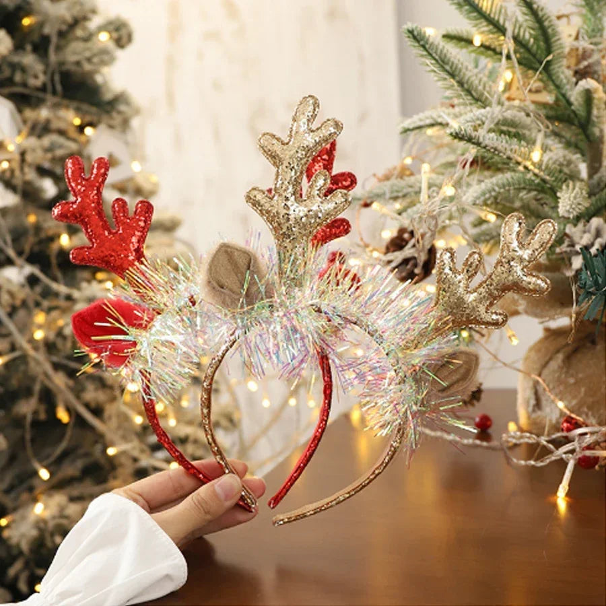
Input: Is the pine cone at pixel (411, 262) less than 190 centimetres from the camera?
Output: yes
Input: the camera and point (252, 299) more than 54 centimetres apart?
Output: yes
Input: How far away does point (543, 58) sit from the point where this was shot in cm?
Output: 96.4 centimetres
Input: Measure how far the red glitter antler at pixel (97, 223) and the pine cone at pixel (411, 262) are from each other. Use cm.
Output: 30.2 centimetres
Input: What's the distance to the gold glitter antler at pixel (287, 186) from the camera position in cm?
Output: 73.8 centimetres
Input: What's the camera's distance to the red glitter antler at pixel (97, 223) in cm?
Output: 78.4 centimetres
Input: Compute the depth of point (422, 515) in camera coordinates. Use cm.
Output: 84.1 centimetres
